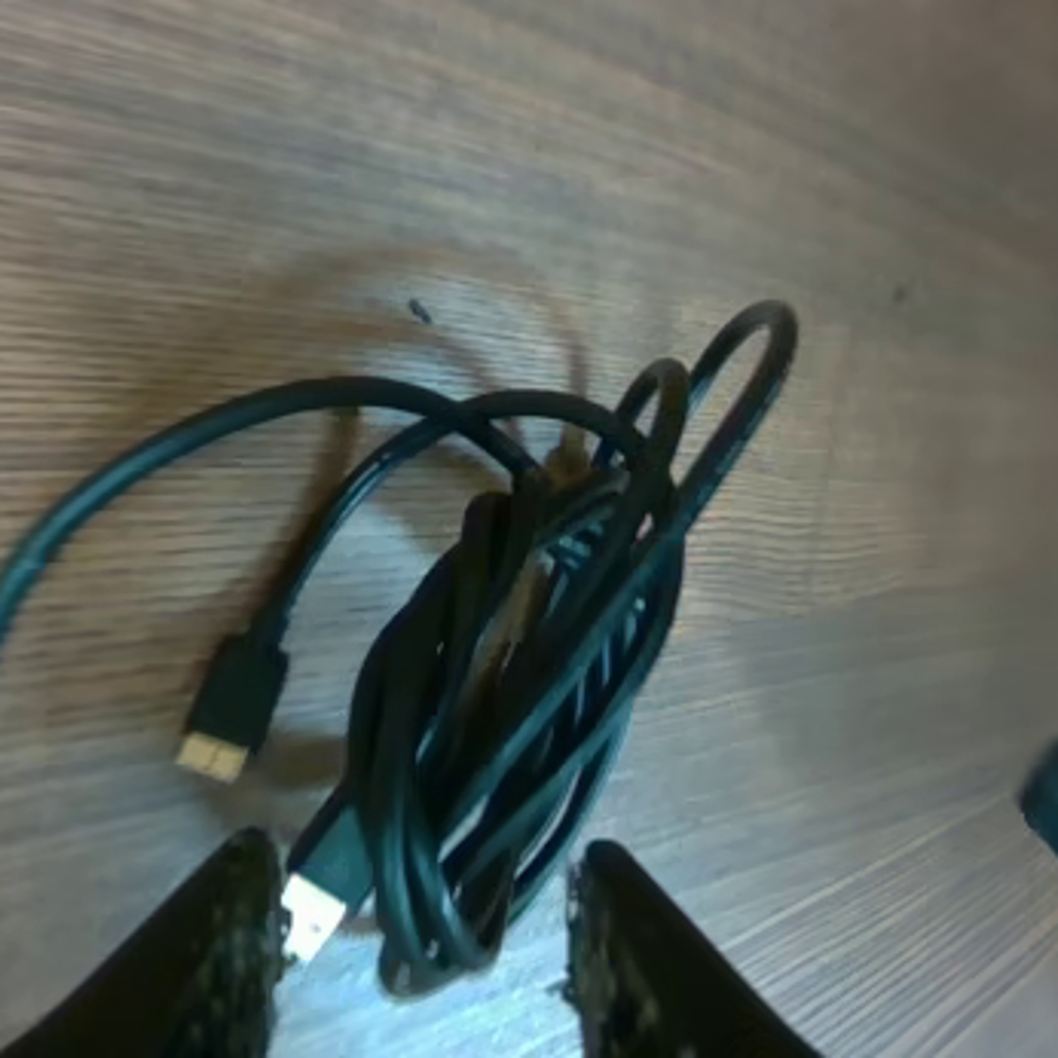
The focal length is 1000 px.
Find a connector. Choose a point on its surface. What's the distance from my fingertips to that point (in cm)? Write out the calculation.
Where the fingertips would meet: at (429, 886), depth ≈ 9.5 cm
Connector: at (230, 717), depth ≈ 19.6 cm
Forward = object depth - fingertip depth = 19.6 - 9.5 = 10.1 cm
Right of the fingertips ≈ -4.0 cm
Down from the fingertips ≈ 0.2 cm
Straight-line distance = sqrt(forward^2 + right^2 + down^2) = sqrt(10.1^2 + (-4.0)^2 + 0.2^2) = 10.9 cm
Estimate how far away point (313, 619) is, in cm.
21.4
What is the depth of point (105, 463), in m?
0.180
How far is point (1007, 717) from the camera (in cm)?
48.5
